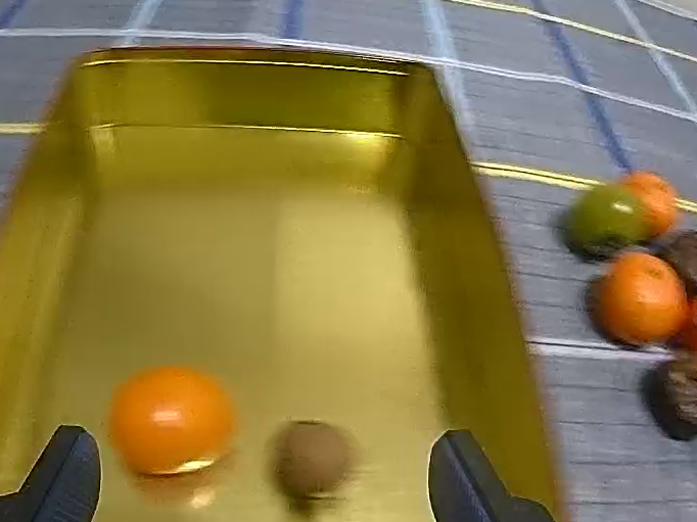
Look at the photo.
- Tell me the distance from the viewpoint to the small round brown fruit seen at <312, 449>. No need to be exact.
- 19 centimeters
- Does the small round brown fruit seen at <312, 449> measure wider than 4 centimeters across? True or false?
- false
